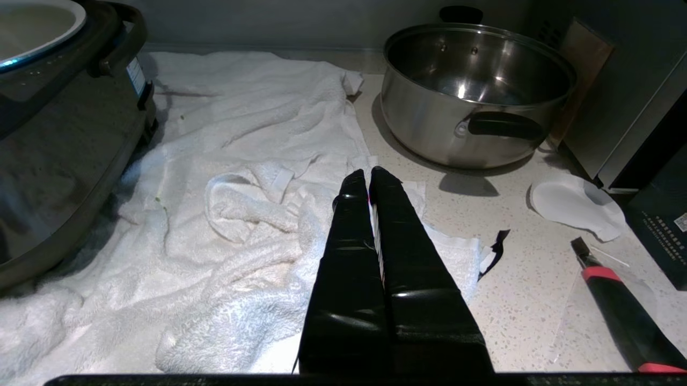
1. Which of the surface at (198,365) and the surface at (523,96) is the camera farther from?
The surface at (523,96) is deeper.
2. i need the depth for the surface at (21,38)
Somewhere near 35.6 cm.
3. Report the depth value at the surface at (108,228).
It's 35.5 cm away.
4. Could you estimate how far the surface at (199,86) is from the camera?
I'd estimate 55.0 cm.
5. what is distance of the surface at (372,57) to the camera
Roughly 64.5 cm.
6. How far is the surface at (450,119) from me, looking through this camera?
It's about 39.0 cm away.
